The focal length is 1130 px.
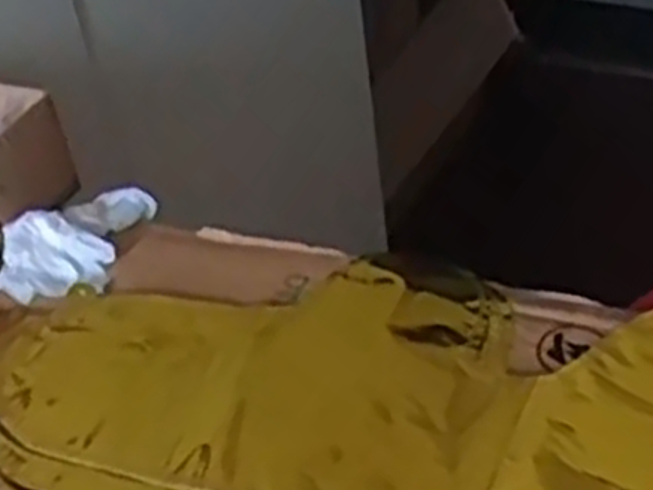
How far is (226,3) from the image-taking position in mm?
1453

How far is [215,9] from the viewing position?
4.784ft

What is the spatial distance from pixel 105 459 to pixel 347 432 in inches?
4.66

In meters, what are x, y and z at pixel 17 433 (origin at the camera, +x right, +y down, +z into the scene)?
(-0.151, 0.093, 0.559)

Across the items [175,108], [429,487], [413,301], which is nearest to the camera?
[429,487]

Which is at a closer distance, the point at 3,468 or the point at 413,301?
the point at 3,468

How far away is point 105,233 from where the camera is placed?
2.243 feet

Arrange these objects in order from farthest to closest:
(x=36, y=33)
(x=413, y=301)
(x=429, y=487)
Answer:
(x=36, y=33) → (x=413, y=301) → (x=429, y=487)

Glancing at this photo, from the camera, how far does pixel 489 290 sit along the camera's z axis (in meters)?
0.607

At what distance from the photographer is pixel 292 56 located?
1.476 meters

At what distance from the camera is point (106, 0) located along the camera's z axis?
1.477 m

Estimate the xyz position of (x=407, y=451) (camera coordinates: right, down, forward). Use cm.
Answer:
(3.6, 9.2, 49.5)

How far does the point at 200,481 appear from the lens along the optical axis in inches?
20.35

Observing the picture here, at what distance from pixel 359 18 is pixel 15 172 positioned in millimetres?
836

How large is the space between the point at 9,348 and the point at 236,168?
964 mm

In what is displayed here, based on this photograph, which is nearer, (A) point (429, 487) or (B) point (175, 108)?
(A) point (429, 487)

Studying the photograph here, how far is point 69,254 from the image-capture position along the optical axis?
66.4 cm

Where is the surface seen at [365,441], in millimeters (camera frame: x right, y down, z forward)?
(17, 89, 506)

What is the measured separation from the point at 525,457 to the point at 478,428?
26 mm

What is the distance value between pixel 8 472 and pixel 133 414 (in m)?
0.064

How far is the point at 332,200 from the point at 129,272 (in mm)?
913

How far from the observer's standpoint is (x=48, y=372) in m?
0.584

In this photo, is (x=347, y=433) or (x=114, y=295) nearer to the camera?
(x=347, y=433)
